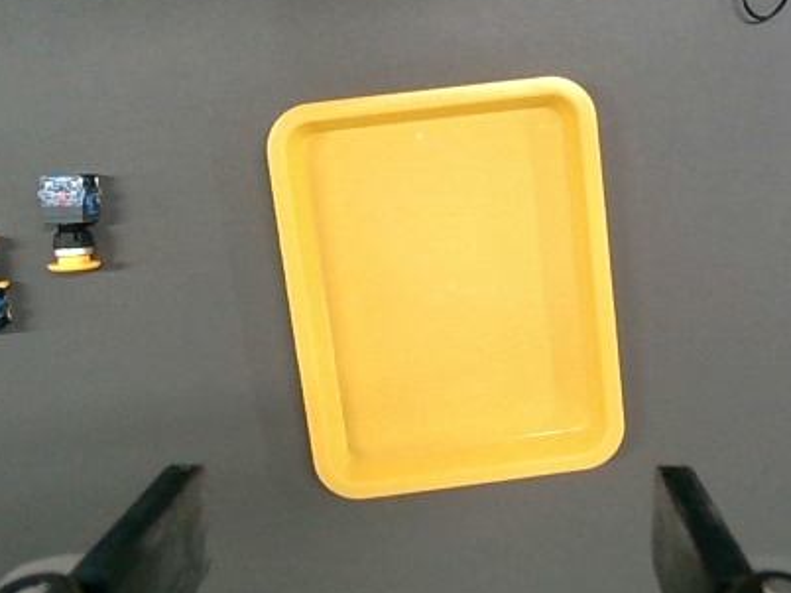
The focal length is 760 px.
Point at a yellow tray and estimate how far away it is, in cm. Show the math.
Pixel: (443, 282)
Opposite edges: (427, 91), (473, 483)
Span in pixels = √((473 - 427)² + (483 - 91)²) = 395 px
True span ≈ 33.4 cm
Distance from the camera = focal length · true span / span in pixels = 760 · 33.4 / 395 = 64.3 cm
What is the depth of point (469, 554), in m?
0.69
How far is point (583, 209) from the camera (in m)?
0.63
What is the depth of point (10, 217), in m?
0.64
